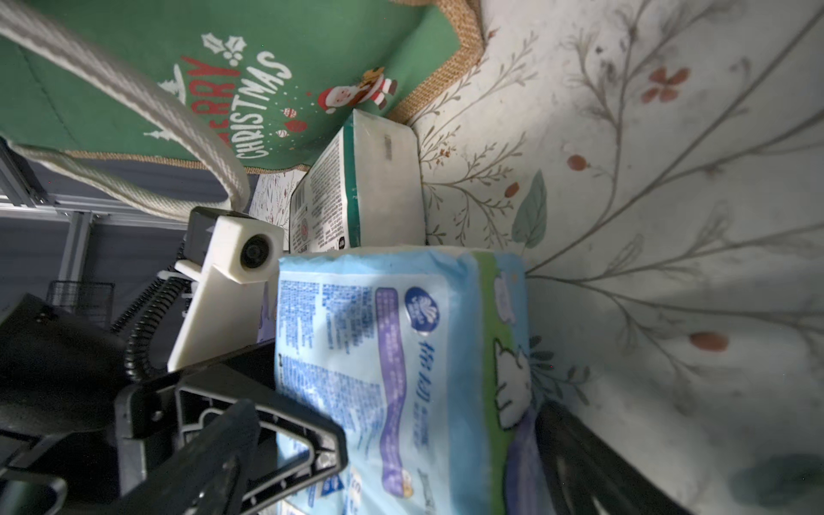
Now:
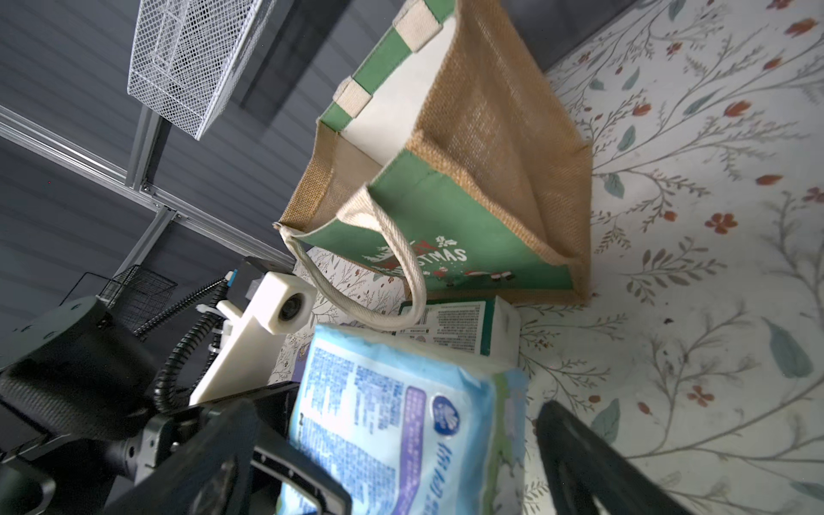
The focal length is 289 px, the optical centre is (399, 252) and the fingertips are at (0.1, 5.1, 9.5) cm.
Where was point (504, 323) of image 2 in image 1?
[382, 148]
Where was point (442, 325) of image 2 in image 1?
[315, 191]
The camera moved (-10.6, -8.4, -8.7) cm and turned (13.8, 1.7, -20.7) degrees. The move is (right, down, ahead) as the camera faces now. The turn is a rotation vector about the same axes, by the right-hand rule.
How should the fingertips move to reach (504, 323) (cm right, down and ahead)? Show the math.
Match in image 1: (382, 148)
Lens distortion: small
Corrected for the turn = (382, 148) rotated by (-13.8, -1.7, 20.7) degrees = (398, 219)
Shift in x = 398 - 504 = -106 px
Pixels from centre = 398 - 399 = -1 px
Depth = (focal length * move right - pixels from centre * move ahead) / shift = (289 * (-10.6) - (-1) * (-8.7)) / (-106) = (-3063.4 - 8.7) / (-106) = -3072.1 / (-106) = 29.0 cm
Right of the camera ~ 10.6 cm
Down from the camera ~ 6.6 cm
From the fingertips = (right, down, depth) - fingertips = (10.6, 6.6, 29.0) - (0.1, 5.1, 9.5) = (10.5, 1.5, 19.5) cm
Between the fingers? no
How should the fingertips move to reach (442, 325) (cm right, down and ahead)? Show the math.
Match in image 1: (315, 191)
Lens distortion: small
Corrected for the turn = (315, 191) rotated by (-13.8, -1.7, 20.7) degrees = (323, 233)
Shift in x = 323 - 442 = -119 px
Pixels from centre = 323 - 399 = -76 px
Depth = (focal length * move right - pixels from centre * move ahead) / shift = (289 * (-10.6) - (-76) * (-8.7)) / (-119) = (-3063.4 - 661.2) / (-119) = -3724.6 / (-119) = 31.3 cm
Right of the camera ~ 4.7 cm
Down from the camera ~ 7.4 cm
From the fingertips = (right, down, depth) - fingertips = (4.7, 7.4, 31.3) - (0.1, 5.1, 9.5) = (4.6, 2.3, 21.8) cm
Between the fingers? no
